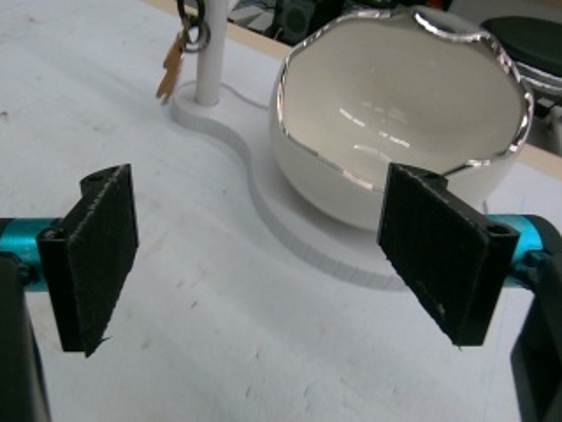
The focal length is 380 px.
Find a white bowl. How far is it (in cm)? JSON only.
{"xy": [399, 92], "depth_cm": 25.7}
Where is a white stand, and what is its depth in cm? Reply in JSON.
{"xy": [211, 109], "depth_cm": 30.8}
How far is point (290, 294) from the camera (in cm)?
21.3
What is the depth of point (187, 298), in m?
0.205
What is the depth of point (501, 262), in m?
0.074
